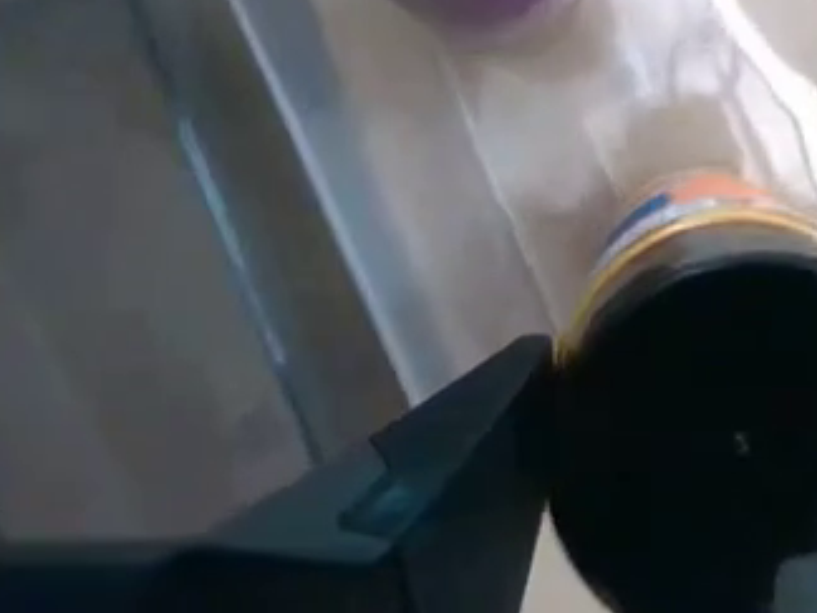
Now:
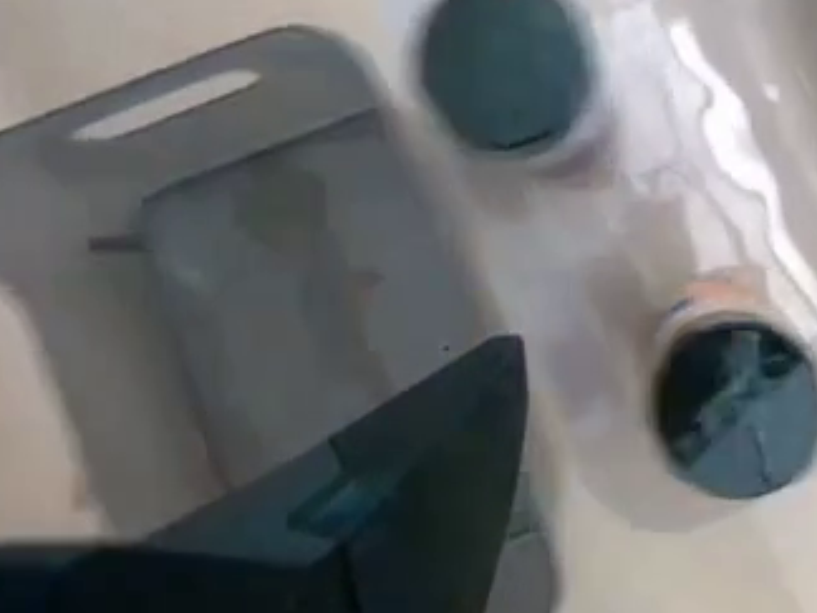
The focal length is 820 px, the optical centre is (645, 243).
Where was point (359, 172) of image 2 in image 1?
[163, 29]
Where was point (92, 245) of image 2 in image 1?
out of view
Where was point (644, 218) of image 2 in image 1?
[625, 105]
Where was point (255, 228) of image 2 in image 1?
[3, 119]
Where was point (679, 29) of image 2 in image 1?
out of view
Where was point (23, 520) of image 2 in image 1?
out of view
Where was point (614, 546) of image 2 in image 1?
out of view
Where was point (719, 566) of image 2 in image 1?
out of view
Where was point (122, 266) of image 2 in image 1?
out of view
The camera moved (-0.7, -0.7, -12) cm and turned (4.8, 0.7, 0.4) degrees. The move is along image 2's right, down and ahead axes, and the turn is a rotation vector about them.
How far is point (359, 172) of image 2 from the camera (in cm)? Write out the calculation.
Match in image 1: (163, 29)
Lens distortion: small
With the camera's turn undone = (163, 29) rotated by (-4.8, -0.7, -0.4) degrees = (157, 103)
Parallax in x = 157 − 359 = -202 px
Pixels from centre = 157 − 645 = -488 px
Depth = (focal length × move right − pixels from centre × move ahead) / parallax = (820 × (-0.7) − (-488) × (-12)) / (-202) = (-574 − 5856) / (-202) = -6430 / (-202) = 31.8 cm
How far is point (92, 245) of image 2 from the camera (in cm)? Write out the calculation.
Match in image 1: out of view, so can't triangulate
Depth ≈ 29.3 cm
